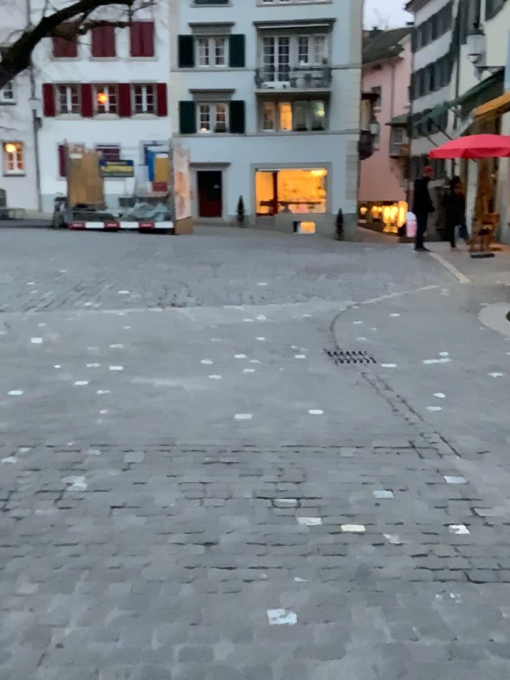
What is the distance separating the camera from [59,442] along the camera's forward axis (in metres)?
4.44

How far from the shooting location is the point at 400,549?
10.6 ft

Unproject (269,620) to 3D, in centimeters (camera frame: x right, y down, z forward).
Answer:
(5, 89, 265)

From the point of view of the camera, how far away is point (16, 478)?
3.90 metres

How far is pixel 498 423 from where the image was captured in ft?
16.2

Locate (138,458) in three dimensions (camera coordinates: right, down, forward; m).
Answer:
(-0.58, 0.60, 4.23)

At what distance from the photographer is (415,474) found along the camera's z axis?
4100mm

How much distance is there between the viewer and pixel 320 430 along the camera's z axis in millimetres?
4781

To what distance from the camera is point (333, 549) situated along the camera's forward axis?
321 centimetres

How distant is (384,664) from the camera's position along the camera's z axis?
241cm

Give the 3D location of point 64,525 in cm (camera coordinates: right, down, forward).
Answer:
(-76, 75, 336)

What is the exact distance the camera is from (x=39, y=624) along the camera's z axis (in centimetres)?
257
